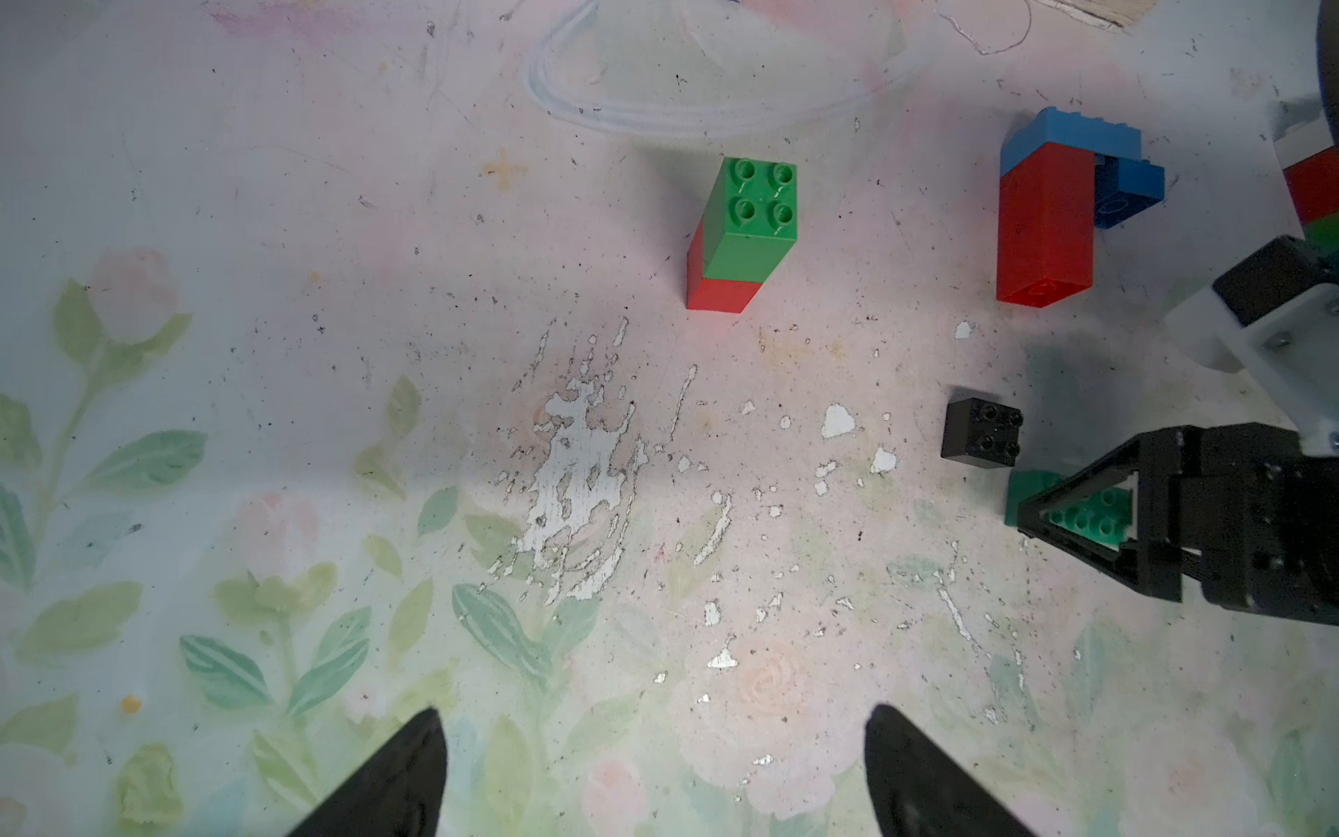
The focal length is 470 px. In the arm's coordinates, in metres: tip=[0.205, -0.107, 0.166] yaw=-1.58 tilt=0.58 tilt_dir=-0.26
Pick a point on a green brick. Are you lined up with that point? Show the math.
Green brick: at (750, 219)
Going straight down, the gripper lands at: (608, 578)
Error right in the picture ≈ 0.053 m
Error up in the picture ≈ 0.144 m
Picture right, in the arm's axes = (cos(yaw), sin(yaw)) = (cos(-1.58), sin(-1.58)) = (-0.009, -1.000)
Picture up, in the arm's axes = (-sin(yaw), cos(yaw)) = (1.000, -0.009)
Move = error right × picture right + error up × picture up = 0.053 × (-0.009, -1.000) + 0.144 × (1.000, -0.009) = (0.144, -0.054) m
New position = tip + move = (0.205, -0.107) + (0.144, -0.054) = (0.349, -0.161) m
Distance to move = √(0.144² + (-0.054)²) = 0.154 m
Lined up (within 0.02 m)? 0.154 ≥ 0.02, so no
